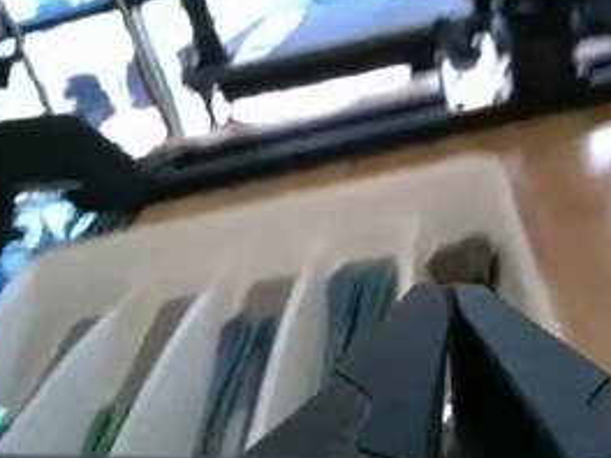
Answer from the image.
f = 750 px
Can you tell me whether the point at (281, 47) or the point at (230, 301) is closer to the camera?
=> The point at (230, 301)
The point at (128, 345) or the point at (362, 412), farther from camera?
=> The point at (128, 345)
Which is further into the scene, the point at (137, 260) or the point at (480, 442)?
=> The point at (137, 260)
What distance separates the point at (376, 403) from the camera? Write numbers in words.
=> Seven centimetres
In the actual world, the point at (376, 403) is how far from the point at (137, 260)? Write numbers in words.
=> Forty-five centimetres
Measure how far the point at (230, 301) and the point at (362, 412) are from each other. Write numbers in words.
=> Forty-one centimetres
